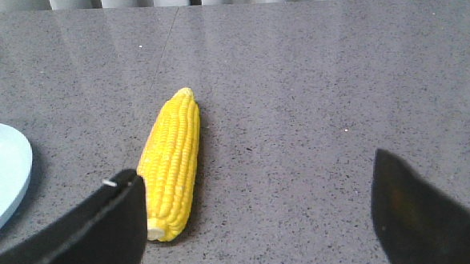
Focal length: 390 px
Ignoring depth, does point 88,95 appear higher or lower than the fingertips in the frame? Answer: higher
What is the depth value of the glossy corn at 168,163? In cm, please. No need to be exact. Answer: 33 cm
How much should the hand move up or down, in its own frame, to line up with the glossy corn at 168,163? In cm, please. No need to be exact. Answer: 10 cm down
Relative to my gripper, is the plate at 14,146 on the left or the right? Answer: left
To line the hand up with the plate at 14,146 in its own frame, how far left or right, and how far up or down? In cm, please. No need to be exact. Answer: 24 cm to the left, 12 cm down
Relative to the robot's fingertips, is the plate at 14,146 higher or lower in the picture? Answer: higher
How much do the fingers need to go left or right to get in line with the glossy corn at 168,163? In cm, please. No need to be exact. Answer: 8 cm to the left
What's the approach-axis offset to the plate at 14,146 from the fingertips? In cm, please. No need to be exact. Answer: 25 cm
